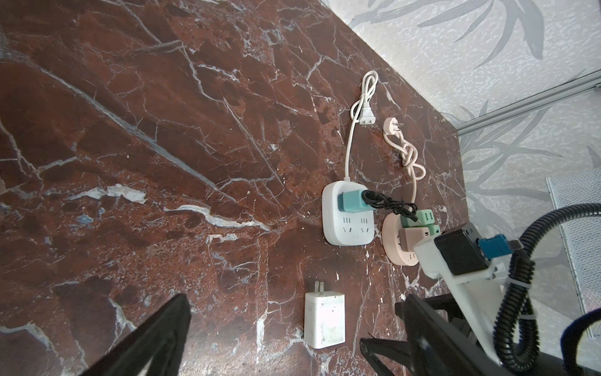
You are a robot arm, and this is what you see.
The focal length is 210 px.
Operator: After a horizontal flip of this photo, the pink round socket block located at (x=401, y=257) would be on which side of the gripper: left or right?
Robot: left
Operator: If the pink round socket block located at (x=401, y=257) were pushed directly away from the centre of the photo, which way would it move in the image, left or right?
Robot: right
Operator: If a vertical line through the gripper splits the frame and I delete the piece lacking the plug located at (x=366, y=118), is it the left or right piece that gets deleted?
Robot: left
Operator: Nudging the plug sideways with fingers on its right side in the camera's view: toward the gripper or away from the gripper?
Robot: toward the gripper
